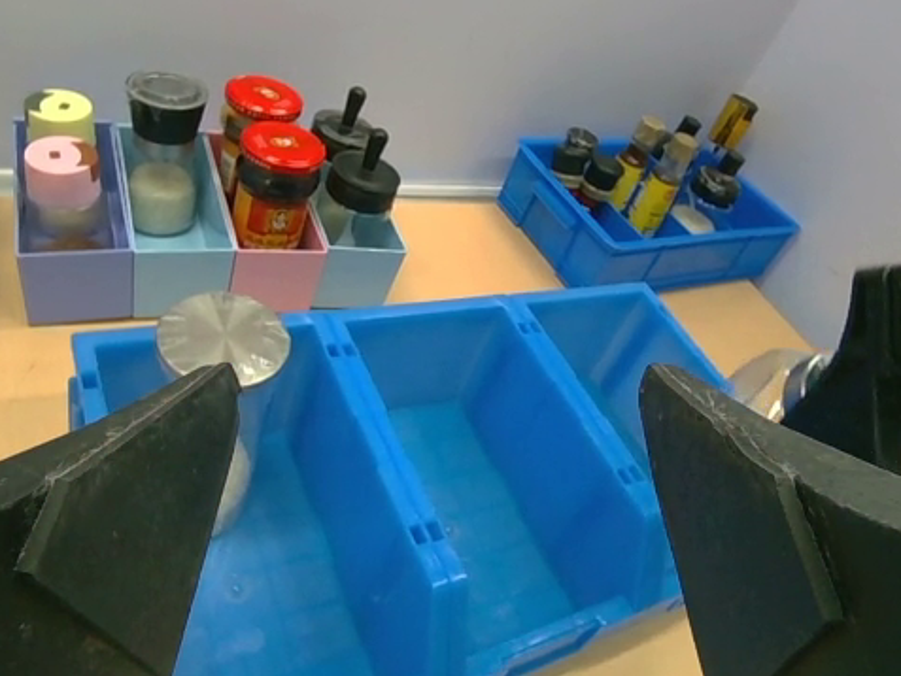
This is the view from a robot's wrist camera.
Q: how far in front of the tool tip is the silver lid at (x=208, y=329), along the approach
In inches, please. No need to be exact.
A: The silver lid at (x=208, y=329): 6in.
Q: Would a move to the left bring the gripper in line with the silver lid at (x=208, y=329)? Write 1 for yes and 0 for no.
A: 1
